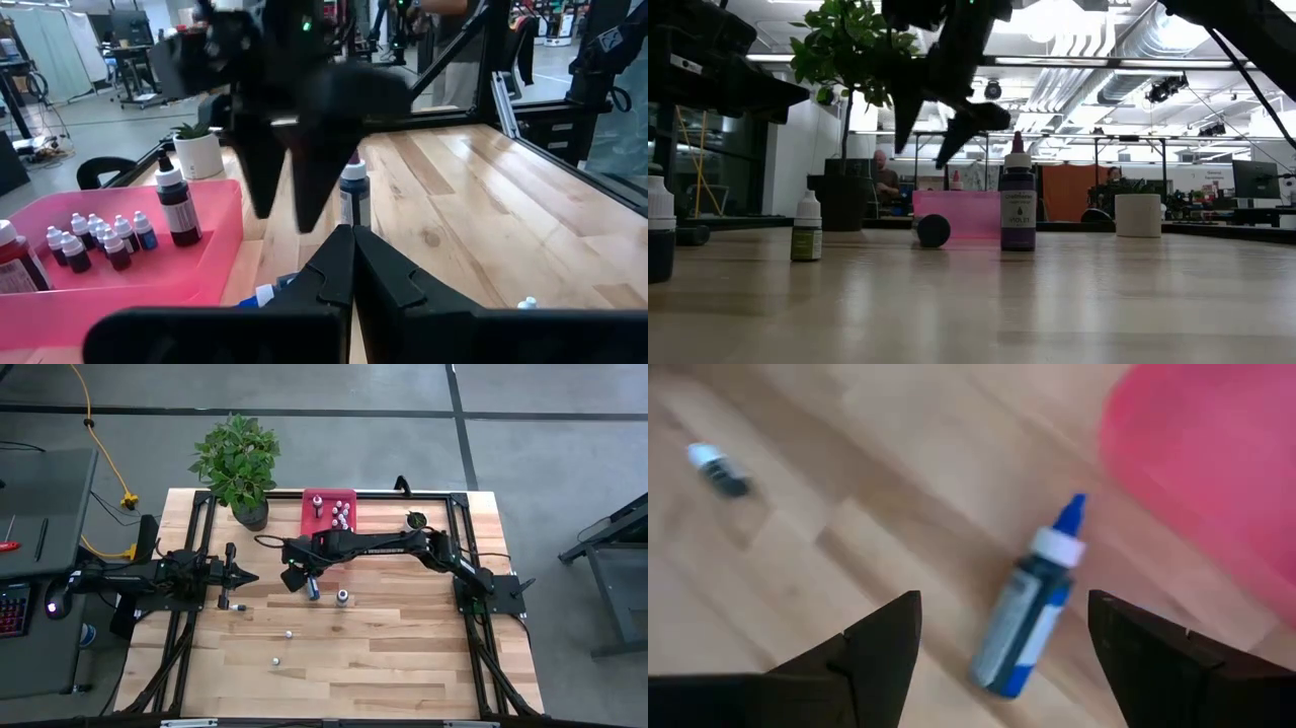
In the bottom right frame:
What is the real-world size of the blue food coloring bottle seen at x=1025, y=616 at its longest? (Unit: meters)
The longest side of the blue food coloring bottle seen at x=1025, y=616 is approximately 0.12 metres.

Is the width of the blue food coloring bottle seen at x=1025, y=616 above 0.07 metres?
no

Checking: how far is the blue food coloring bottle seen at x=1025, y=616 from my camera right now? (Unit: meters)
Measured from the camera, the blue food coloring bottle seen at x=1025, y=616 is 0.18 metres away.

